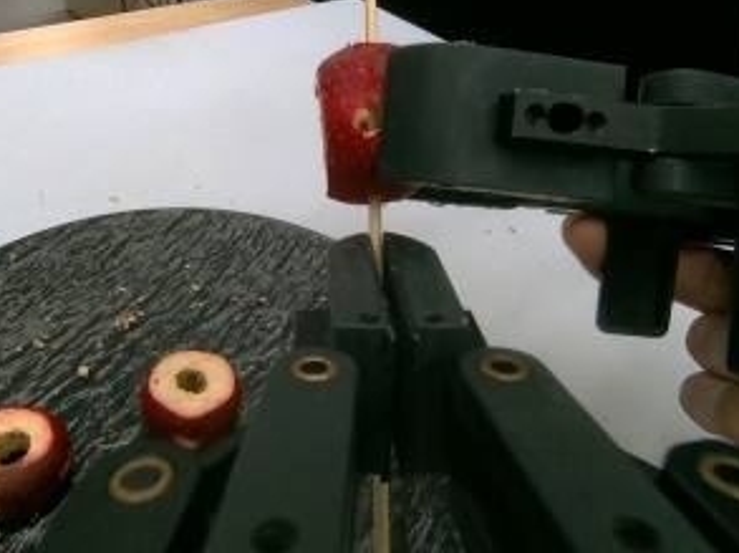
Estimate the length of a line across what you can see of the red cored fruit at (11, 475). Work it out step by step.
Physical size ≈ 2.9 cm
Edge pixels: (11, 407), (11, 518)
Size in pixels = 518 - 407 = 111 px
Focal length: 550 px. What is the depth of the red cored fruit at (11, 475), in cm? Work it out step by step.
Depth = focal length * physical size / size in pixels = 550 * 2.9 / 111 = 14.4 cm
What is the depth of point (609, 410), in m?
0.219
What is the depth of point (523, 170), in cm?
8.8
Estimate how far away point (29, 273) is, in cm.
20.5
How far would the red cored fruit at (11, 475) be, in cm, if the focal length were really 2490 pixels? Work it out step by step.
Depth = focal length * physical size / size in pixels = 2490 * 2.9 / 111 = 65.1 cm
